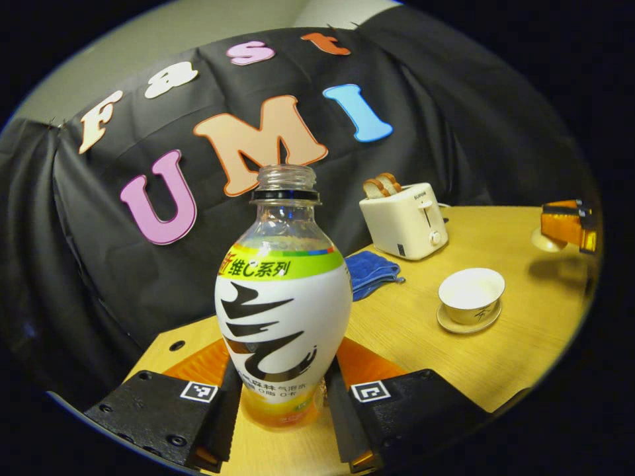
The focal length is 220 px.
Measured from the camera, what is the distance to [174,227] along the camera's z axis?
1.930ft

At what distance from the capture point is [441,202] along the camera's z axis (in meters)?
0.748

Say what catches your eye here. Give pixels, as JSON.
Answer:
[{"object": "teacup", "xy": [471, 294]}, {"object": "water bottle", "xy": [283, 311]}]

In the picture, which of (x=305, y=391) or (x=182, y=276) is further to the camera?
(x=182, y=276)

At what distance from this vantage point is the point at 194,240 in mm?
608

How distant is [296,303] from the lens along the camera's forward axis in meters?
0.073

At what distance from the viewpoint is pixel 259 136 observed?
58.3 centimetres

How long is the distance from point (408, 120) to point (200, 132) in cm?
76.6

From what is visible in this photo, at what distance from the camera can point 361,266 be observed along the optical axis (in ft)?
1.627

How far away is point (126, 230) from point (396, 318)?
0.874m

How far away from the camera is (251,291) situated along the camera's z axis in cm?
7.2

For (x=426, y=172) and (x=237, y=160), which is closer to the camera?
(x=237, y=160)

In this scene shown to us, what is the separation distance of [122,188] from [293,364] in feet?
2.900

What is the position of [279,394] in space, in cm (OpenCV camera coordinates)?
(-1.7, 9.8, 8.6)

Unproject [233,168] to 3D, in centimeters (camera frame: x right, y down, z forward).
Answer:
(-24.8, -24.4, 57.6)

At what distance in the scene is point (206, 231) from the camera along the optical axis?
0.611 m

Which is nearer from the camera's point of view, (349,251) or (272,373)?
(272,373)

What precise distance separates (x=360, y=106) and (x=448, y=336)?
0.835 metres
